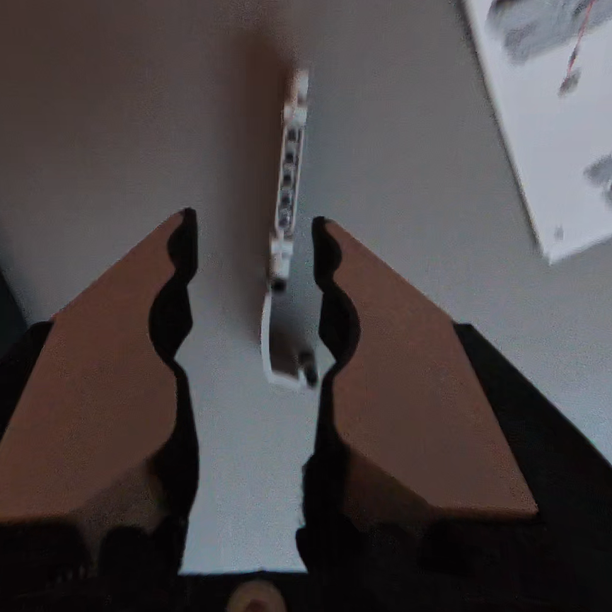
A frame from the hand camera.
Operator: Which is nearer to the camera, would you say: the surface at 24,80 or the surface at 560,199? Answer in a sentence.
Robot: Of the surface at 24,80 and the surface at 560,199, the shallower in depth is the surface at 24,80.
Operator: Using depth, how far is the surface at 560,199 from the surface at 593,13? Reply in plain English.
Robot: Straight-line distance, the surface at 560,199 to the surface at 593,13: 71 millimeters.
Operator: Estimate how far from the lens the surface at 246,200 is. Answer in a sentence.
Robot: The surface at 246,200 has a depth from the camera of 205 millimeters.
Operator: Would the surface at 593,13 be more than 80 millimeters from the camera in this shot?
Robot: Yes
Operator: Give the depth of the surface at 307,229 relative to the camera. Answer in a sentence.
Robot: As far as I can tell, the surface at 307,229 is 211 millimeters from the camera.
